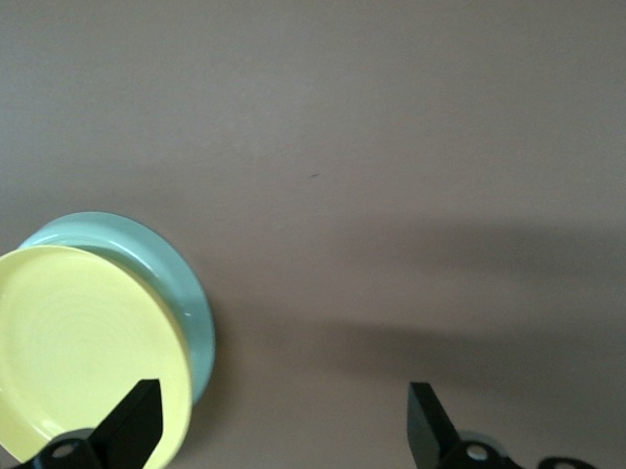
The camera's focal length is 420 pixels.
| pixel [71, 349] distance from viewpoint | 12.3 inches |
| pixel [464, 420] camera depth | 11.1 inches |
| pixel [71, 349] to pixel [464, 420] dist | 11.4 inches |
